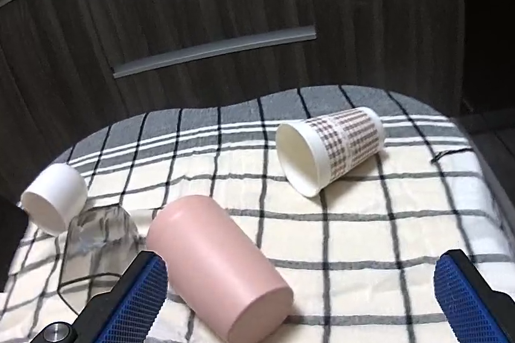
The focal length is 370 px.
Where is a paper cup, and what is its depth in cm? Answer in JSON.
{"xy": [331, 150], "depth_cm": 33.0}
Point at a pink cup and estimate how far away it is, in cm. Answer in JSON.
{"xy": [220, 276], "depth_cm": 22.8}
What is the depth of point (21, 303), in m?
0.28
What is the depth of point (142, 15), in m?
0.88
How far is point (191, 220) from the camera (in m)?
0.26
